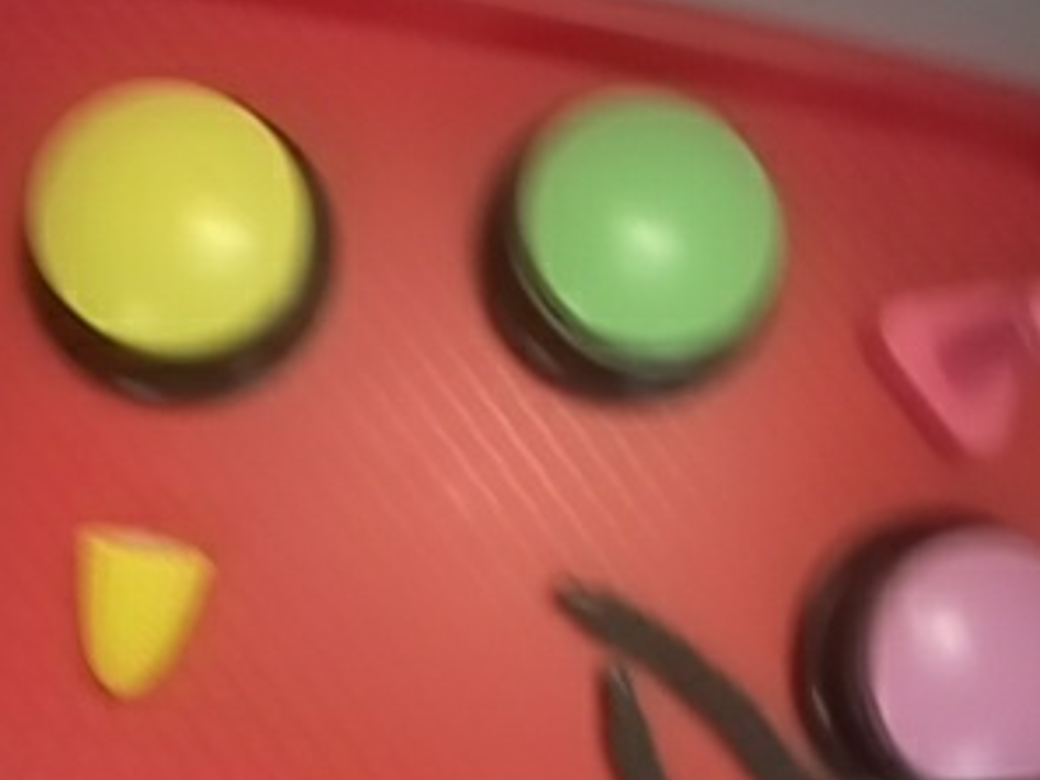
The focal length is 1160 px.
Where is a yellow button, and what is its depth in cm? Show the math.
Pixel: (173, 229)
Endpoints: (29, 220), (313, 220)
Span in the image = 313 - 29 = 284 px
Actual span ≈ 7.6 cm
Distance from the camera = focal length · actual span / span in the image = 1160 · 7.6 / 284 = 31.0 cm
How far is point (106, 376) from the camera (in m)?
0.33
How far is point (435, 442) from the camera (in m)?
0.34
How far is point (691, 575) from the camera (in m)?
0.35
